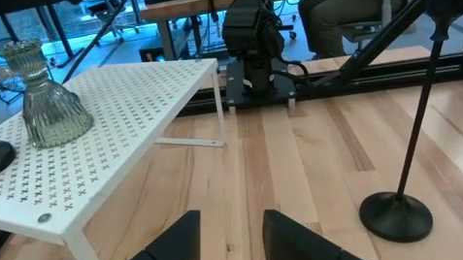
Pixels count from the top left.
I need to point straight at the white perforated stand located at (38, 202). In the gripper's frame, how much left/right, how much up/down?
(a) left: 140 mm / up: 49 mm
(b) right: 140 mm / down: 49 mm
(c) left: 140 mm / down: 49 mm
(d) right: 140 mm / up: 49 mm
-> (c) left: 140 mm / down: 49 mm
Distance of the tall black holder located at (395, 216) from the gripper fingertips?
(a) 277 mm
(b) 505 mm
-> (a) 277 mm
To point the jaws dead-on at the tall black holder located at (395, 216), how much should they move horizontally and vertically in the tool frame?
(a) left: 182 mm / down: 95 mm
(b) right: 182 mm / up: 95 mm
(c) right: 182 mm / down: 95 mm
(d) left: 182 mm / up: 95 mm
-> (c) right: 182 mm / down: 95 mm
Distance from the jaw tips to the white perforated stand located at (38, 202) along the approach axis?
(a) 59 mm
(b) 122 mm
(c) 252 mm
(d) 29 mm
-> (b) 122 mm
